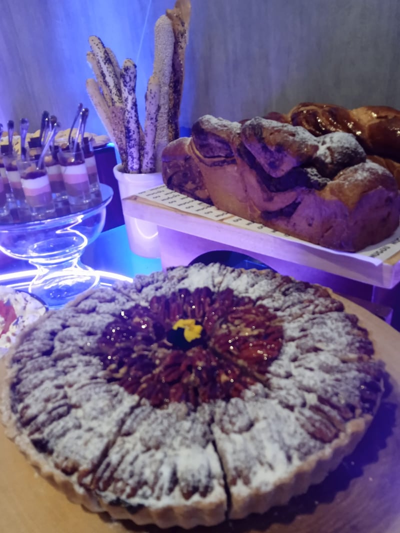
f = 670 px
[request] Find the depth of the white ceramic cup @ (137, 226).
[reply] The camera is 87.5 centimeters from the white ceramic cup @ (137, 226).
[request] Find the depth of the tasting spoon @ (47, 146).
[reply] The camera is 79.7 centimeters from the tasting spoon @ (47, 146).
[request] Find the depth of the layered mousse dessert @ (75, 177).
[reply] The camera is 81.8 centimeters from the layered mousse dessert @ (75, 177).
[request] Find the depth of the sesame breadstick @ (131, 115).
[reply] The camera is 83.2 centimeters from the sesame breadstick @ (131, 115).
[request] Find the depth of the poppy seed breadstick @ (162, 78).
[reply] The camera is 83.3 centimeters from the poppy seed breadstick @ (162, 78).
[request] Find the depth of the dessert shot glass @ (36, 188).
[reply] The camera is 79.7 centimeters from the dessert shot glass @ (36, 188).
